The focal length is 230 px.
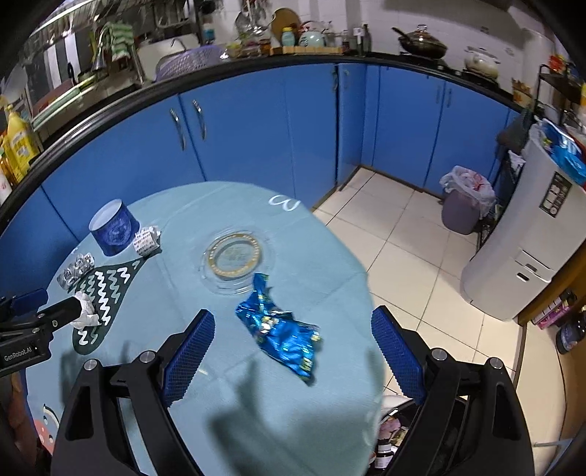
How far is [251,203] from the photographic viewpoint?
0.302 metres

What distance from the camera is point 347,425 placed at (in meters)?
0.122

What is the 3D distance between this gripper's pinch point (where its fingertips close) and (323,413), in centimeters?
8.6

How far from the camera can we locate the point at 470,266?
777 millimetres

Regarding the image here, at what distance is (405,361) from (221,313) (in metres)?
0.164

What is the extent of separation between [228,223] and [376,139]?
1298 mm

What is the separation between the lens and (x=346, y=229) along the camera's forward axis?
1.083 m

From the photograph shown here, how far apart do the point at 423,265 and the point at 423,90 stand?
911 mm

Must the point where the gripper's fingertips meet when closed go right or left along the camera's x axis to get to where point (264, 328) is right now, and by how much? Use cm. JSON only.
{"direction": "left", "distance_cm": 2.2}

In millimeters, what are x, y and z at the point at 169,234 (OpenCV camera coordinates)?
(-171, -19, 277)

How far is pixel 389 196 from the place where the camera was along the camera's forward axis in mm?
1237

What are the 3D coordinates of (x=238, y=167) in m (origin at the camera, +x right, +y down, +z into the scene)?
(-0.167, -0.250, 0.654)

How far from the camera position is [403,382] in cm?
7.1

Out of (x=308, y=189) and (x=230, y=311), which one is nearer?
(x=230, y=311)

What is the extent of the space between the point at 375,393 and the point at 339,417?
0.108 ft

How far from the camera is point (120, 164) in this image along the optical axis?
358 mm

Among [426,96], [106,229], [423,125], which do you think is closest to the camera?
[106,229]

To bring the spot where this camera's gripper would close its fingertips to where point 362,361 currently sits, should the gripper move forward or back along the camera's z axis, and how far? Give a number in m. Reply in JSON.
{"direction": "forward", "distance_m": 0.025}

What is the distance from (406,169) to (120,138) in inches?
55.90

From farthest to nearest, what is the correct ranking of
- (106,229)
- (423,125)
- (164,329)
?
1. (423,125)
2. (106,229)
3. (164,329)

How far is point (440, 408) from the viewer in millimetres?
42

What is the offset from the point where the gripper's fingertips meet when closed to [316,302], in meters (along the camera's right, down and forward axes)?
(0.019, 0.011, 0.064)

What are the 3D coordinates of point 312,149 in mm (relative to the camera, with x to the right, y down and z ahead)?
(84, -429, 913)

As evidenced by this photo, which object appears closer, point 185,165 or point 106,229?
point 106,229

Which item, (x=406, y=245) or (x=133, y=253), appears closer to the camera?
(x=133, y=253)

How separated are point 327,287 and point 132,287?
22.8 cm

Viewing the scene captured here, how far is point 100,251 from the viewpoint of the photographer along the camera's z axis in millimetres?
275
